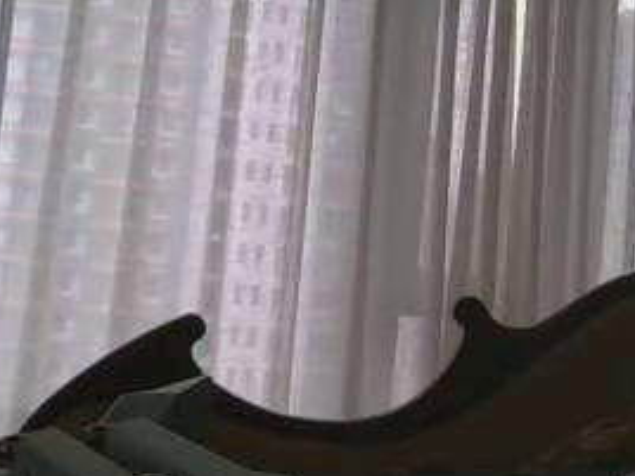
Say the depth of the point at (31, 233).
Somewhere near 237 cm.

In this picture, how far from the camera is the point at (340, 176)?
247 cm or so.

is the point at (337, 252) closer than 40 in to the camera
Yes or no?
No.

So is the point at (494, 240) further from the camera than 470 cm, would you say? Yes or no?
No.

